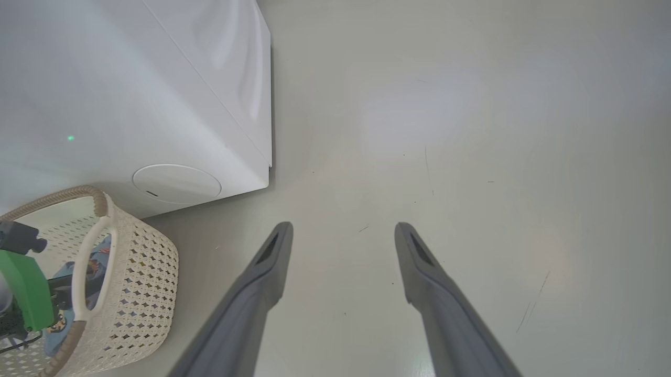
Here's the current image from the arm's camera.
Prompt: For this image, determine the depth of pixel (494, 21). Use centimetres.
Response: Somewhere near 45.1 cm.

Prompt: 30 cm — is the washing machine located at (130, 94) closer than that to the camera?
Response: Yes

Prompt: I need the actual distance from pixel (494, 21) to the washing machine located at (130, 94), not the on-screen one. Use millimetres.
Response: They're about 556 mm apart.

